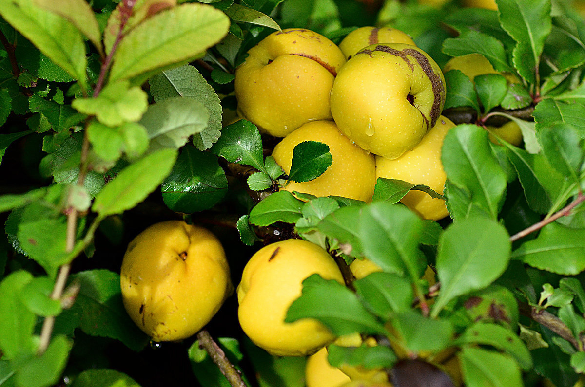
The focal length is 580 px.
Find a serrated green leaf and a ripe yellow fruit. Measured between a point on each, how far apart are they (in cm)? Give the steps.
Serrated green leaf: at (169, 41), depth ≈ 16.5 cm
Ripe yellow fruit: at (173, 280), depth ≈ 21.8 cm
Difference in the image plane ≈ 7.7 cm
Depth difference = 21.8 - 16.5 = 5.3 cm
Straight-line distance = √(difference in the image plane² + depth difference²) = √(7.7² + 5.3²) = 9.3 cm
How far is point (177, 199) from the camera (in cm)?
22.1
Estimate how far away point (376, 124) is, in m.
0.21
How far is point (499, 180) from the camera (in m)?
0.18
